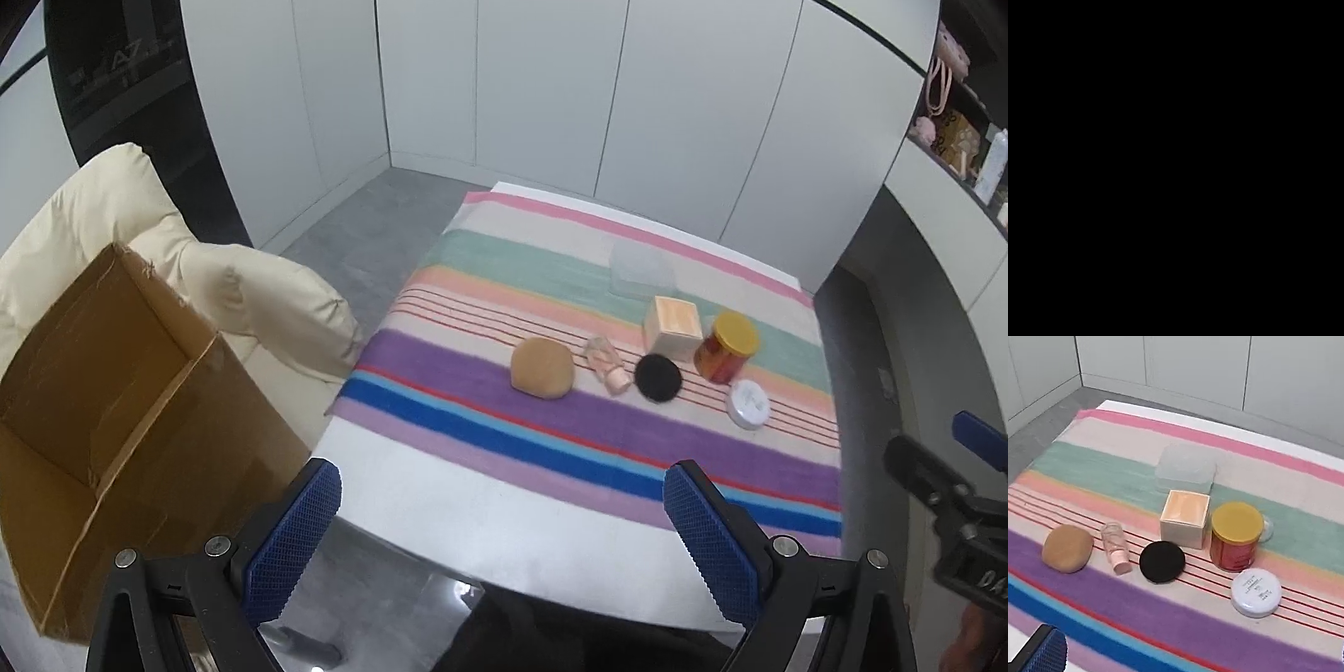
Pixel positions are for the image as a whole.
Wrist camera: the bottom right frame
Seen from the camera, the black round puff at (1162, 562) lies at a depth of 39.0 cm.
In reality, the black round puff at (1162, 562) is 5.5 cm wide.
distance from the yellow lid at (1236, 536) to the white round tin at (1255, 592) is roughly 6.5 cm
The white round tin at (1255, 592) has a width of 5.5 cm.
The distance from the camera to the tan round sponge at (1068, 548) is 38.8 cm.
